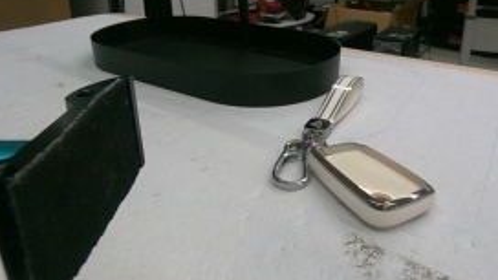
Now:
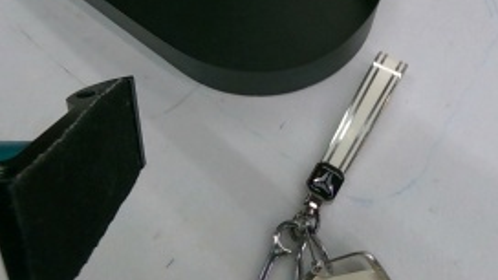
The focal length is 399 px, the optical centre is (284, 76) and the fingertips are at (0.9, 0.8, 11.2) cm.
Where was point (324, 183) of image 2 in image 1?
[318, 124]
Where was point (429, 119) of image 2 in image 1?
[385, 110]
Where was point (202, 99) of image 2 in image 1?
[224, 109]
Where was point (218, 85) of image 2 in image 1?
[236, 101]
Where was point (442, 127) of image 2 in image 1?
[395, 112]
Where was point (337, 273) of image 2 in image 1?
[335, 152]
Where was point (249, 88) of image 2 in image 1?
[258, 101]
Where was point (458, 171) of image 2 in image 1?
[411, 125]
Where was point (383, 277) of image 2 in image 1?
[372, 152]
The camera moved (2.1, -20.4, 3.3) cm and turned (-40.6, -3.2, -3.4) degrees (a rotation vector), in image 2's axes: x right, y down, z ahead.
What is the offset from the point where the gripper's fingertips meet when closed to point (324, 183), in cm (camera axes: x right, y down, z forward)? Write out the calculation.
Same point in image 1: (318, 124)
Lens distortion: small
With the camera's turn undone = (318, 124) rotated by (40.6, 3.2, 3.4) degrees = (357, -188)
Parallax in y = -188 - 183 = -371 px
Pixels from centre = -188 - 76 = -264 px
Depth = (focal length * move down - pixels from centre * move ahead) / parallax = (399 * (-20.4) - (-264) * 3.3) / (-371) = (-8139.6 - (-871.2)) / (-371) = -7268.4 / (-371) = 19.6 cm
Right of the camera = (x - centre x) * depth / focal length = (324 - 284) * 19.6 / 399 = 2.0 cm
Down from the camera = (y - centre y) * depth / focal length = (183 - 76) * 19.6 / 399 = 5.3 cm
From the fingertips = (right, down, depth) - fingertips = (2.0, 5.3, 19.6) - (0.9, 0.8, 11.2) = (1.1, 4.5, 8.4) cm
Would the fingertips close on that exact spot? no
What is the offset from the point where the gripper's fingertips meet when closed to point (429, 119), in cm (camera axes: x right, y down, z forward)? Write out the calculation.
Same point in image 1: (385, 110)
Lens distortion: small
With the camera's turn undone = (385, 110) rotated by (40.6, 3.2, 3.4) degrees = (443, -204)
Parallax in y = -204 - 119 = -323 px
Pixels from centre = -204 - 76 = -280 px
Depth = (focal length * move down - pixels from centre * move ahead) / parallax = (399 * (-20.4) - (-280) * 3.3) / (-323) = (-8139.6 - (-924)) / (-323) = -7215.6 / (-323) = 22.3 cm
Right of the camera = (x - centre x) * depth / focal length = (429 - 284) * 22.3 / 399 = 8.1 cm
Down from the camera = (y - centre y) * depth / focal length = (119 - 76) * 22.3 / 399 = 2.4 cm
From the fingertips = (right, down, depth) - fingertips = (8.1, 2.4, 22.3) - (0.9, 0.8, 11.2) = (7.2, 1.6, 11.1) cm
Would the fingertips close on that exact spot? no
